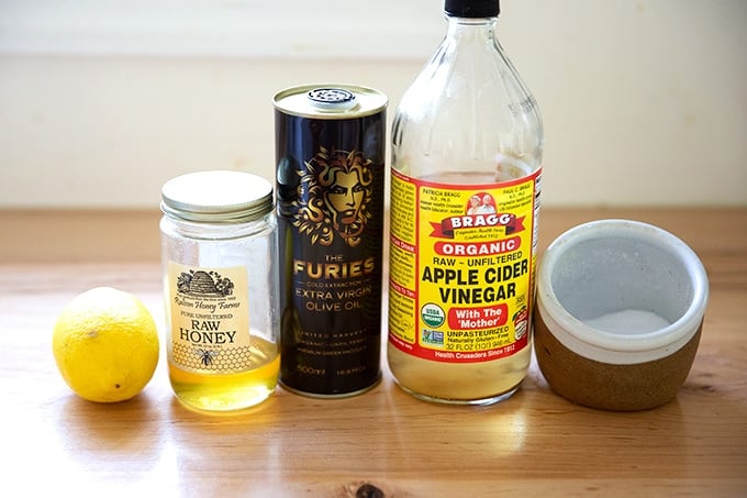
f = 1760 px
distance the silver metal lid at pixel (330, 101) to the cork base of pot at pixel (611, 376): 24.5 cm
approx. length of the honey jar lid at pixel (218, 197): 6.7 cm
the yellow vinegar label at pixel (461, 268) grasp width: 8.8 cm
the olive oil tin - width: 6.5 cm
the lemon at pixel (106, 345) real width: 6.6 cm
the olive oil tin max extent: 19.5 cm
depth of the lemon at pixel (106, 345): 109.2 cm
